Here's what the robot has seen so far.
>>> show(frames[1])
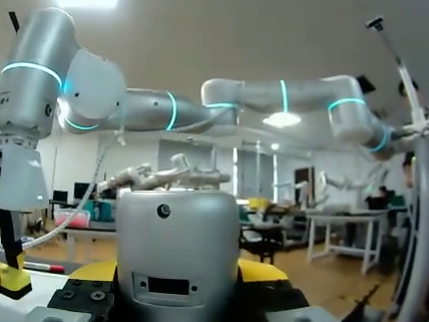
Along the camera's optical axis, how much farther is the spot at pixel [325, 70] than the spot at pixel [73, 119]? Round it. About 7 feet.
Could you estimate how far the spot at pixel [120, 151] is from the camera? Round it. About 15 feet.
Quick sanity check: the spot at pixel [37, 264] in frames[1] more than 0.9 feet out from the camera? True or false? True.
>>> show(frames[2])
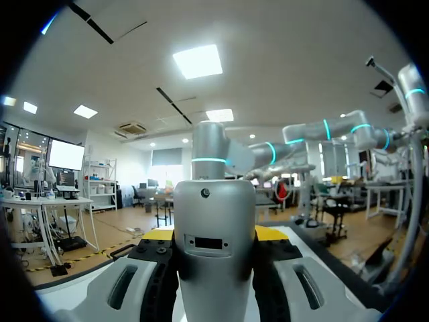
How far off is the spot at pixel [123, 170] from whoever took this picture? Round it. About 15 feet.
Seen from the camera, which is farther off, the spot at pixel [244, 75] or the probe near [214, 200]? The spot at pixel [244, 75].
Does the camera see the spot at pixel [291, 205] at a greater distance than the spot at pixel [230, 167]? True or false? True.
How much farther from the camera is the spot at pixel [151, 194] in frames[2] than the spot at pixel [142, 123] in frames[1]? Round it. 15 feet.
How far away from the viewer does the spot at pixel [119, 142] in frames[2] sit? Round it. About 14 feet.
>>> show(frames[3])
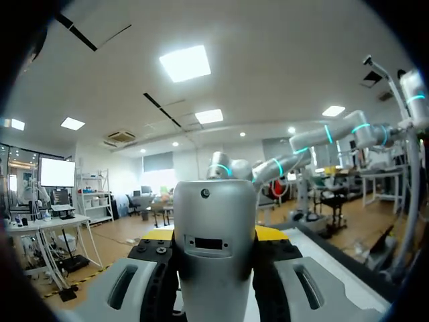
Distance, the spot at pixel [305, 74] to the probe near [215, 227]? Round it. About 9 feet.
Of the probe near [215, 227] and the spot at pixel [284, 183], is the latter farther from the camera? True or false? True.
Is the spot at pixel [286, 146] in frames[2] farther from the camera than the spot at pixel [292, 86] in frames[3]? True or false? False.
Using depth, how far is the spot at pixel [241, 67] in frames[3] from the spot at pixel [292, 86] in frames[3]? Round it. About 4 feet.
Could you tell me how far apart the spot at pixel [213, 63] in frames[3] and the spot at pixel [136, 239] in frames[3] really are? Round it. About 11 feet.
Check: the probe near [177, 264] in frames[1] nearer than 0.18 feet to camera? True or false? False.
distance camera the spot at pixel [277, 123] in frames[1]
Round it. About 15 feet.
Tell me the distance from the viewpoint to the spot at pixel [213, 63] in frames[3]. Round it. About 5 feet.
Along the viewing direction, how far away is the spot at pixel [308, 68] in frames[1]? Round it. About 8 feet.
